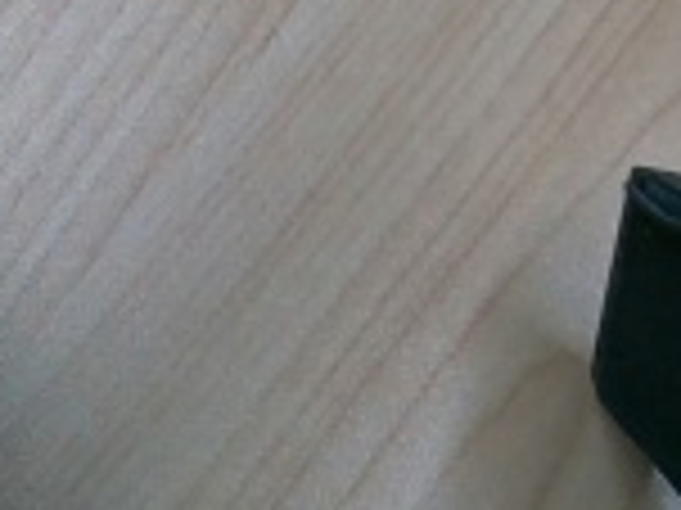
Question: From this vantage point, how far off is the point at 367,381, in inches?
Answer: 4.1 inches.

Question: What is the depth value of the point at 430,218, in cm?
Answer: 11.3 centimeters.

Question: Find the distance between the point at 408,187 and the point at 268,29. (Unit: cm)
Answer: 2.6 centimeters.

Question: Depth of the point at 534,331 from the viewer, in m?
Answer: 0.109 meters.

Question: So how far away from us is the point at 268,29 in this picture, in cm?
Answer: 12.0 centimeters.

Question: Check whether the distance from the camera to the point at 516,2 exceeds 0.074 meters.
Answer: Yes.

